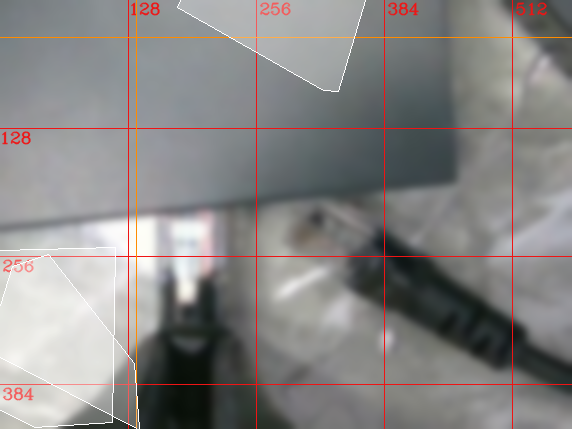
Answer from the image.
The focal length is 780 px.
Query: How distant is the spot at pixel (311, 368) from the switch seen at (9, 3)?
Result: 3.4 inches
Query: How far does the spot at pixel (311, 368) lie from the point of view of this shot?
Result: 6.0 inches
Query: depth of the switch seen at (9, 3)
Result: 4.8 inches
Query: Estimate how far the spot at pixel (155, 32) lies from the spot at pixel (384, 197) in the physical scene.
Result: 2.0 inches
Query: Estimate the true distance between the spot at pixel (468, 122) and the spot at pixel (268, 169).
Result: 1.6 inches
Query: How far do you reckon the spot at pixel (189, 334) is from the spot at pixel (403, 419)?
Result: 1.8 inches
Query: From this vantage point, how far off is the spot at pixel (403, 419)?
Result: 5.9 inches
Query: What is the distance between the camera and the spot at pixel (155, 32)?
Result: 4.7 inches
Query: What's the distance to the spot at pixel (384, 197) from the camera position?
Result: 5.7 inches
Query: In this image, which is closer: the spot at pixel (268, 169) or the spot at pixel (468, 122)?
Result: the spot at pixel (268, 169)
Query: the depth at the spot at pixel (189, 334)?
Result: 5.4 inches
